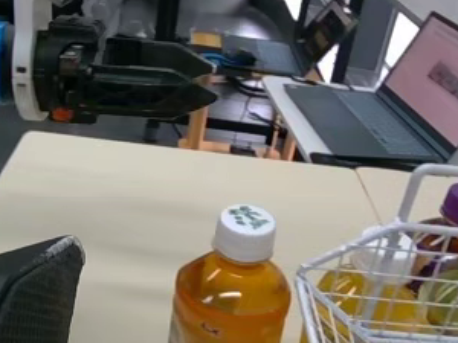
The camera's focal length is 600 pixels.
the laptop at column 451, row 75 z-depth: 42.1 in.
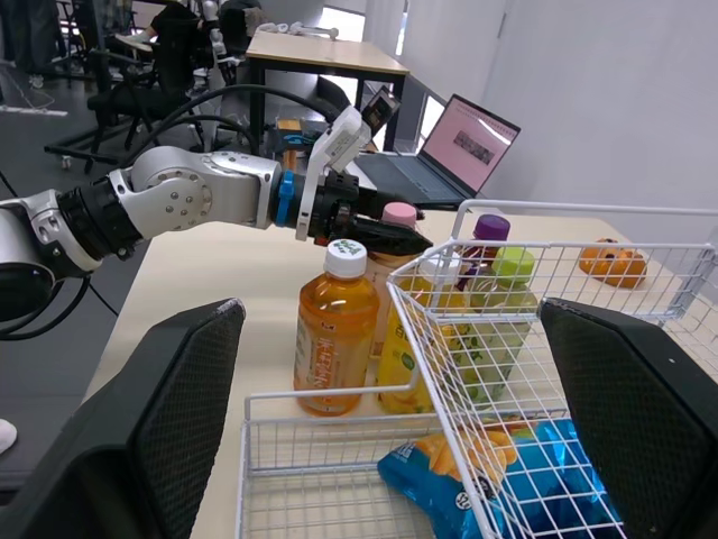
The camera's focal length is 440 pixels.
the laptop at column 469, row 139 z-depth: 43.3 in.
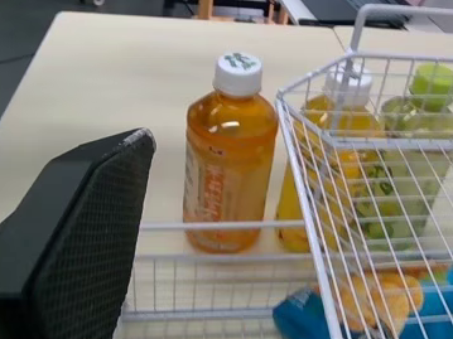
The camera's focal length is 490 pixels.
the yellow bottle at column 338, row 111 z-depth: 12.6 in.
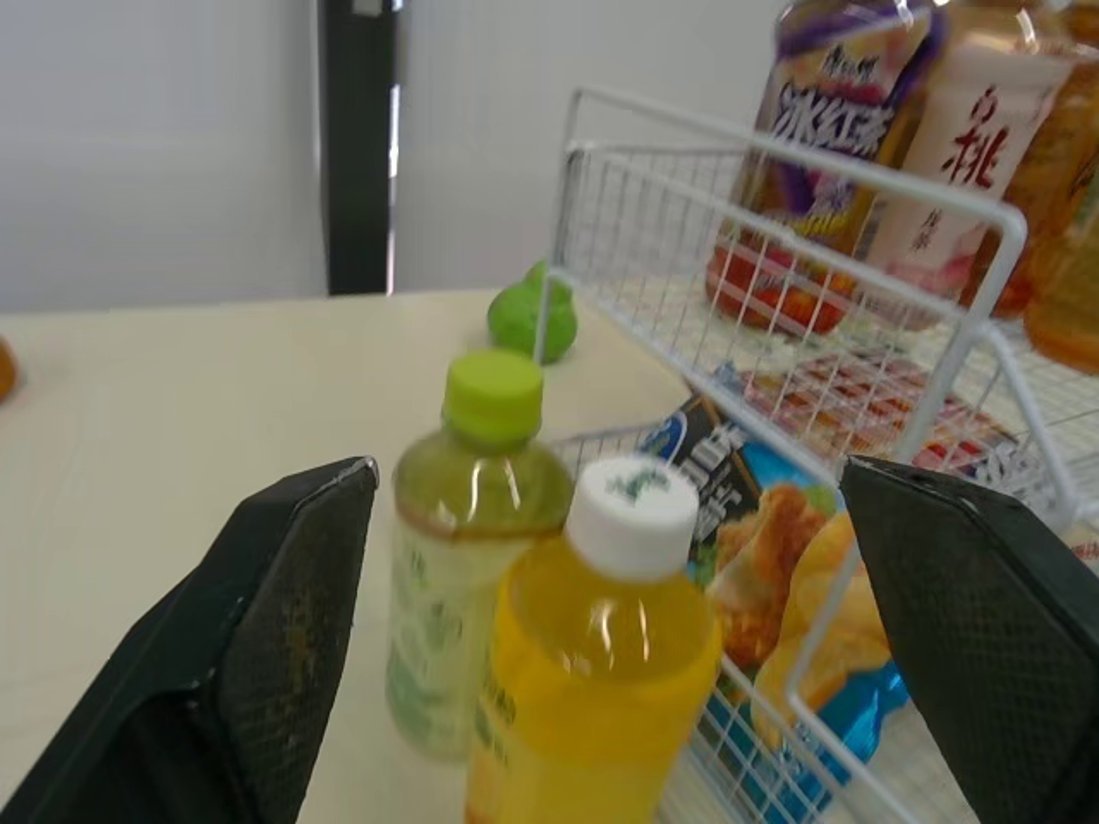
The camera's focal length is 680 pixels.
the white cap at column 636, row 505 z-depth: 6.4 in.
